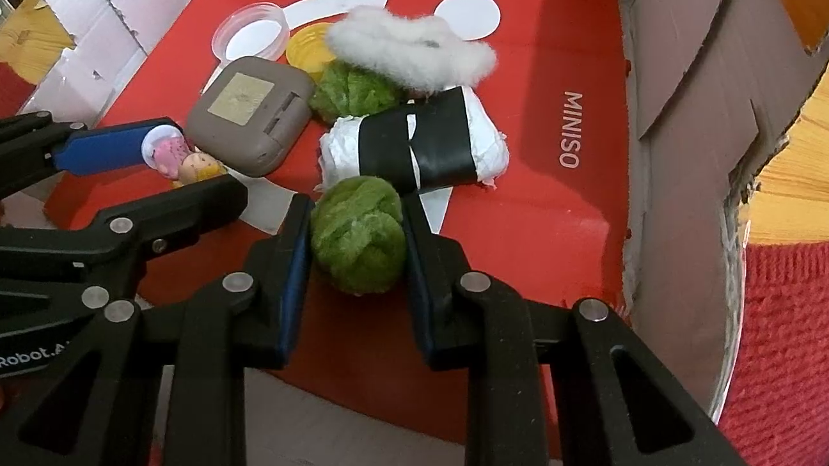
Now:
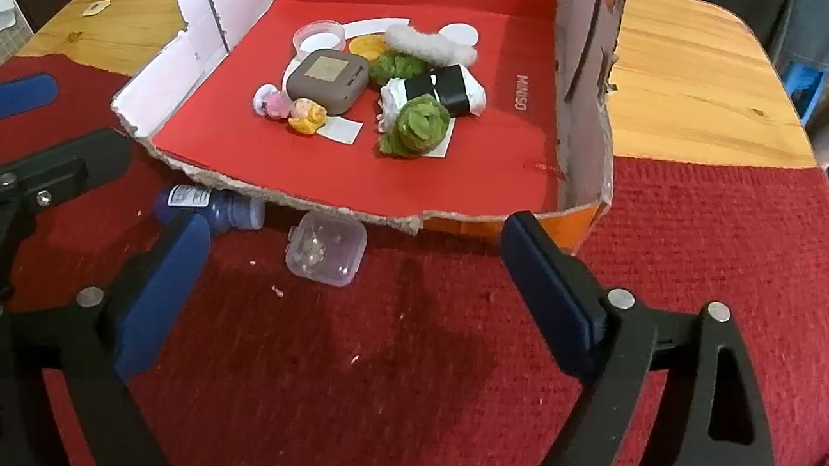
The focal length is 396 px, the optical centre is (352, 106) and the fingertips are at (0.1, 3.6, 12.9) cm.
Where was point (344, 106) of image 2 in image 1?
[263, 166]
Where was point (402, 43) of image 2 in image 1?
[357, 51]
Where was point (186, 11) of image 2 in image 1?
[68, 21]
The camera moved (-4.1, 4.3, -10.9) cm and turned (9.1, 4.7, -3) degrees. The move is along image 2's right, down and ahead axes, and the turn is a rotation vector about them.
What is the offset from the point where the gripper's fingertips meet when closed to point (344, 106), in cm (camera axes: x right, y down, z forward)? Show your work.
In image 1: (263, 166)
Lens distortion: small
Corrected for the turn = (263, 166) rotated by (-9.1, -4.7, 3) degrees = (219, 229)
Shift in x = 219 − 344 = -125 px
Pixels from centre = 219 − 352 = -133 px
Depth = (focal length × move right − pixels from centre × move ahead) / shift = (396 × (-4.1) − (-133) × (-10.9)) / (-125) = (-1623.6 − 1449.7) / (-125) = -3073.3 / (-125) = 24.6 cm
Right of the camera = (x − centre x) × depth / focal length = (344 − 352) × 24.6 / 396 = -0.5 cm
Down from the camera = (y − centre y) × depth / focal length = (106 − 106) × 24.6 / 396 = 0.0 cm
Offset = (right, down, depth) − fingertips = (-0.5, 0.0, 24.6) − (0.1, 3.6, 12.9) = (-0.6, -3.6, 11.7) cm
Would the fingertips close on that exact spot? no
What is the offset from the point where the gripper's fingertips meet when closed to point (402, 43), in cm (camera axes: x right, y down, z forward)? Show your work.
In image 1: (357, 51)
Lens distortion: small
Corrected for the turn = (357, 51) rotated by (-9.1, -4.7, 3) degrees = (326, 114)
Shift in x = 326 − 402 = -76 px
Pixels from centre = 326 − 352 = -26 px
Depth = (focal length × move right − pixels from centre × move ahead) / shift = (396 × (-4.1) − (-26) × (-10.9)) / (-76) = (-1623.6 − 283.4) / (-76) = -1907 / (-76) = 25.1 cm
Right of the camera = (x − centre x) × depth / focal length = (402 − 352) × 25.1 / 396 = 3.2 cm
Down from the camera = (y − centre y) × depth / focal length = (43 − 106) × 25.1 / 396 = -4.0 cm
Offset = (right, down, depth) − fingertips = (3.2, -4.0, 25.1) − (0.1, 3.6, 12.9) = (3.1, -7.6, 12.2) cm
Would the fingertips close on that exact spot? no
